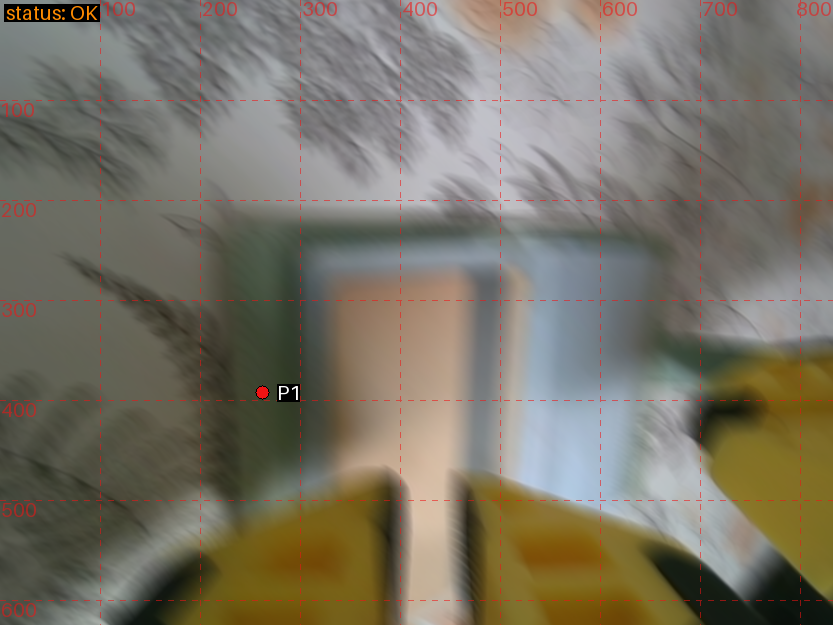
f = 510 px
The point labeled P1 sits 0.100 m from the camera.
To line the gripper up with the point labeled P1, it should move 0.033 m to the left and 0.014 m up.
